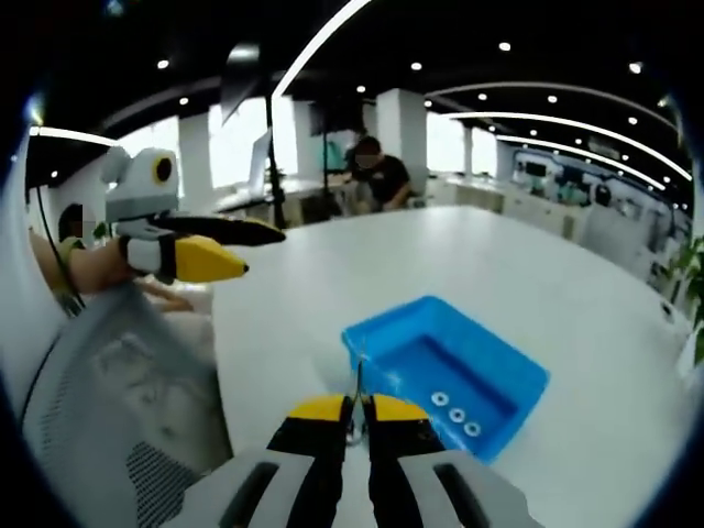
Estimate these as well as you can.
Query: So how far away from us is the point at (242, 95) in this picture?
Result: 0.52 m.
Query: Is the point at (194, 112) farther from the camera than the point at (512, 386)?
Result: yep
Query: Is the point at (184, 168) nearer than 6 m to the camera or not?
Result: yep
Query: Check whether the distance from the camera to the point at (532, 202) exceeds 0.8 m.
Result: yep
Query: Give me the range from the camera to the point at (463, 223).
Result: I'd estimate 0.76 m.
